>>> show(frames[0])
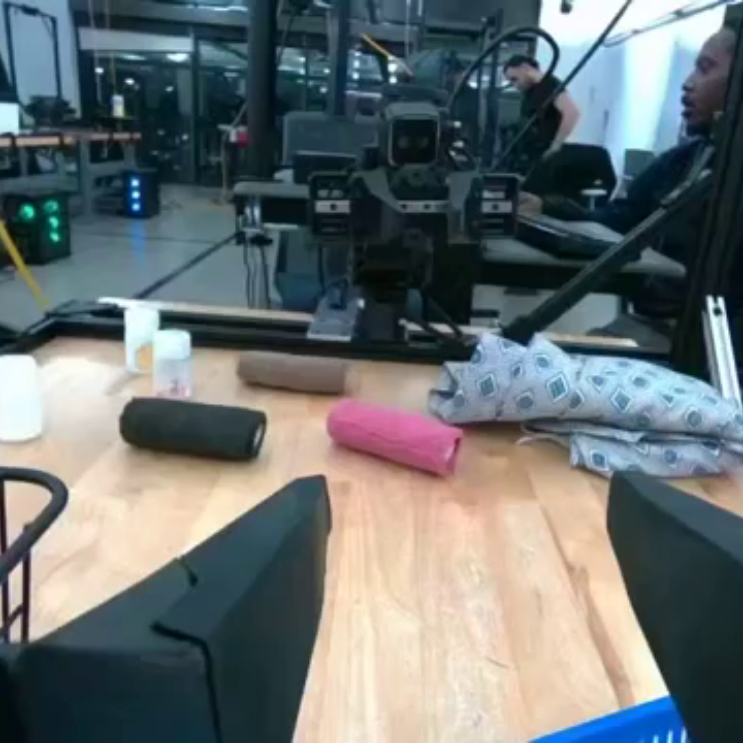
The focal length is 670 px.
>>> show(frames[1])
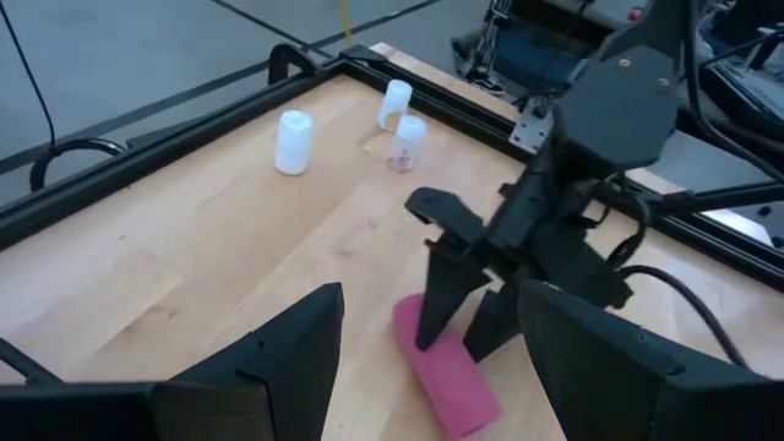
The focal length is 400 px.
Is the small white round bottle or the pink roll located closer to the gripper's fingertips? pink roll
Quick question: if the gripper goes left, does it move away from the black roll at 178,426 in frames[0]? No
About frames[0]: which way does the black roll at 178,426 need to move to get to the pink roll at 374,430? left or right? right
